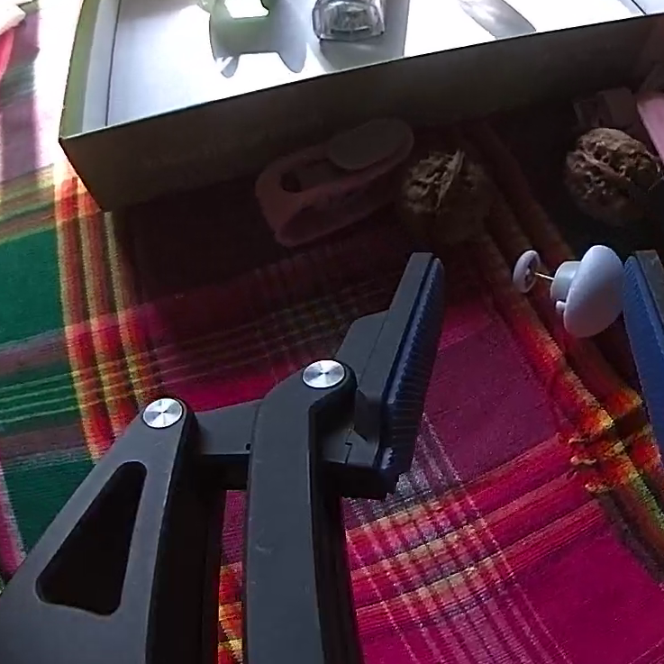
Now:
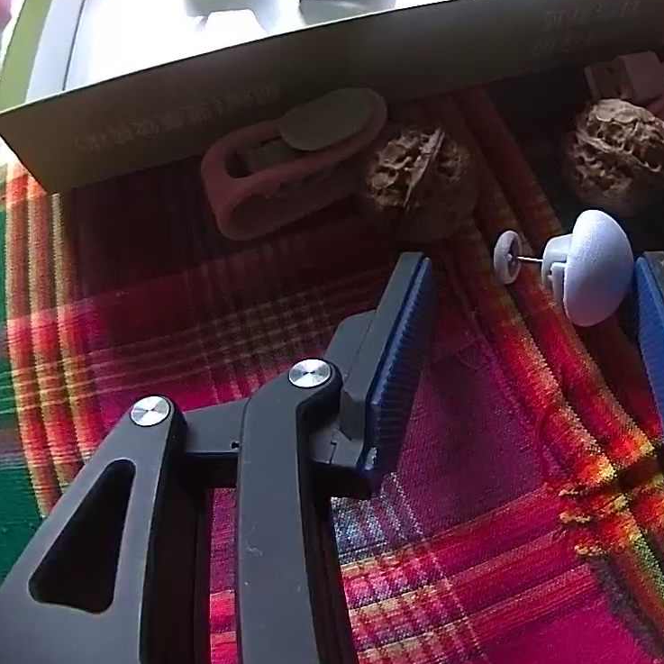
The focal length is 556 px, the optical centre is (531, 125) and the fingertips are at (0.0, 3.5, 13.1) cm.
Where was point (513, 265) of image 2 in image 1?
[529, 278]
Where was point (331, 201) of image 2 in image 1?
[372, 210]
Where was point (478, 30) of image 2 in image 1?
[482, 71]
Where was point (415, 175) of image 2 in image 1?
[443, 187]
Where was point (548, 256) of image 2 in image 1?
[558, 277]
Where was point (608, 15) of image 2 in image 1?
[588, 57]
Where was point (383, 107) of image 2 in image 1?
[410, 134]
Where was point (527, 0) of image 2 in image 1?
[520, 46]
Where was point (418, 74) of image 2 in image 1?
[435, 107]
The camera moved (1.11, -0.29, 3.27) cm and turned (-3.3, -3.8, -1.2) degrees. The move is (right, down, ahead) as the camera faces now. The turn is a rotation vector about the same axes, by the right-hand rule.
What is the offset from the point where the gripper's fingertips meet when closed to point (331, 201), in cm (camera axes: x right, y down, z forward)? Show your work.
Match in image 1: (372, 210)
Lens distortion: small
With the camera's turn undone = (372, 210) rotated by (3.3, 3.8, 1.2) degrees = (411, 173)
Parallax in x = 411 - 331 = 80 px
Pixels from centre = 411 - 531 = -120 px
Depth = (focal length * move right - pixels from centre * move ahead) / parallax = (556 * 1.11 - (-120) * 3.27) / 80 = (617.16 - (-392.4)) / 80 = 1009.56 / 80 = 12.6 cm
Right of the camera ~ -4.8 cm
Down from the camera ~ 1.8 cm
From the fingertips = (right, down, depth) - fingertips = (-4.8, 1.8, 12.6) - (0.0, 3.5, 13.1) = (-4.8, -1.7, -0.5) cm
Is that point where the fingertips would close? maybe
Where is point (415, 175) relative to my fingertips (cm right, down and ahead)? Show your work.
Match in image 1: (443, 187)
Lens distortion: small
With the camera's turn undone = (443, 187) rotated by (3.3, 3.8, 1.2) degrees = (480, 153)
Parallax in x = 480 - 415 = 65 px
Pixels from centre = 480 - 531 = -51 px
Depth = (focal length * move right - pixels from centre * move ahead) / parallax = (556 * 1.11 - (-51) * 3.27) / 65 = (617.16 - (-166.77)) / 65 = 783.93 / 65 = 12.1 cm
Right of the camera = (x - centre x) * depth / focal length = (415 - 531) * 12.1 / 556 = -2.5 cm
Down from the camera = (y - centre y) * depth / focal length = (175 - 125) * 12.1 / 556 = 1.1 cm
From the fingertips = (right, down, depth) - fingertips = (-2.5, 1.1, 12.1) - (0.0, 3.5, 13.1) = (-2.5, -2.4, -1.0) cm
Is that point where the fingertips would close? no
